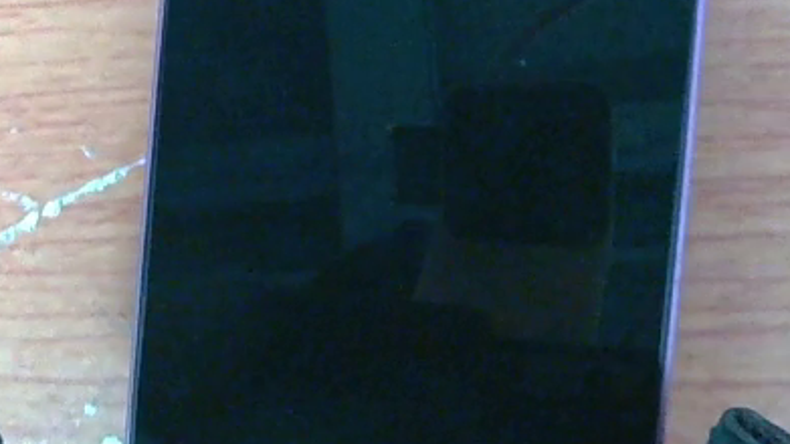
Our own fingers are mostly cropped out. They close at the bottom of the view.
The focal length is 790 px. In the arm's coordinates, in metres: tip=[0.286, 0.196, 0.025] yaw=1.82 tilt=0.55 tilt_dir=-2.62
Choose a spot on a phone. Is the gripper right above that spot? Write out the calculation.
Phone: at (413, 208)
Where the gripper would land: (364, 413)
Error right in the image ≈ 0.007 m
Error up in the image ≈ 0.027 m
Image right, in the arm's axes = (cos(yaw), sin(yaw)) = (cos(1.82), sin(1.82)) = (-0.247, 0.969)
Image up, in the arm's axes = (-sin(yaw), cos(yaw)) = (-0.969, -0.247)
Move = error right × image right + error up × image up = 0.007 × (-0.247, 0.969) + 0.027 × (-0.969, -0.247) = (-0.028, 0.000) m
New position = tip + move = (0.286, 0.196) + (-0.028, 0.000) = (0.258, 0.196) m
Length of the move = √((-0.028)² + 0.000²) = 0.028 m
Lined up (within 0.02 m)? 0.028 ≥ 0.02, so no
